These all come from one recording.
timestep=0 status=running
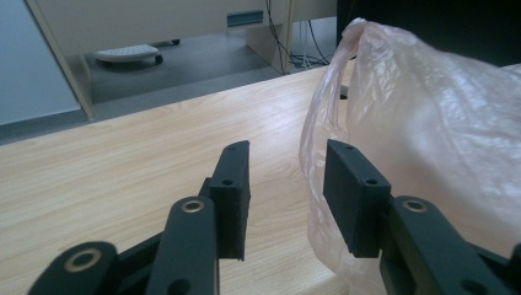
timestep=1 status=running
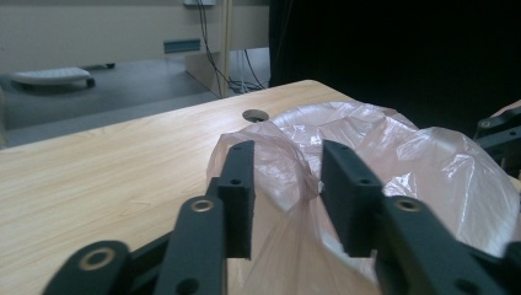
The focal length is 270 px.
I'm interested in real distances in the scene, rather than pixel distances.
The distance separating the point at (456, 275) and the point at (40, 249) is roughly 31.6 centimeters.
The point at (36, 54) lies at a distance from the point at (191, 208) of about 144.4 centimeters.
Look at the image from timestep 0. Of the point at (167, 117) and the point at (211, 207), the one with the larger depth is the point at (167, 117).
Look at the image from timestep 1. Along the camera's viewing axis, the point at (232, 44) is 162.2 centimeters out.
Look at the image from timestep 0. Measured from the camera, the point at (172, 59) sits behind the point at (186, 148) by 152.4 centimeters.
